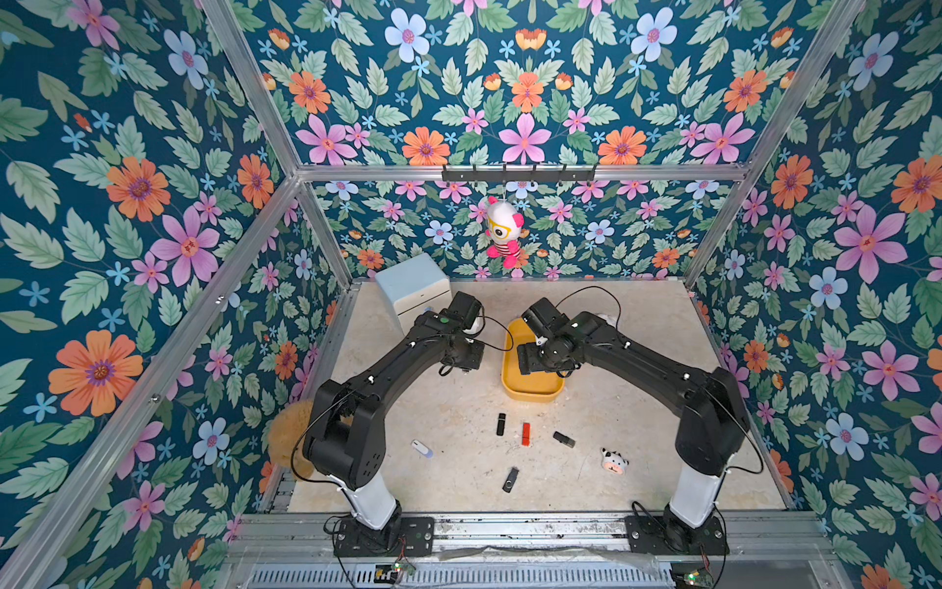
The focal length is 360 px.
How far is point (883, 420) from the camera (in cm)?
64.8
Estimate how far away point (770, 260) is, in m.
0.902
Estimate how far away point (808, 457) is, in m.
0.805
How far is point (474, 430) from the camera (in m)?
0.902
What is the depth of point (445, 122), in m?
0.868
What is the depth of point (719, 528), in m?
0.756
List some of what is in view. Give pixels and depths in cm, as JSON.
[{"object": "white usb flash drive", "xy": [418, 445], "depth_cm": 87.2}, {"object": "dark grey usb flash drive", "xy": [560, 437], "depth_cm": 88.6}, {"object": "pink white doll toy", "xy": [505, 226], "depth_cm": 99.1}, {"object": "small cow figurine", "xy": [614, 463], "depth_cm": 82.6}, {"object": "black hook rail", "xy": [474, 174], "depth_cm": 93.6}, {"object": "black swivel usb flash drive", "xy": [509, 484], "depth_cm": 81.3}]
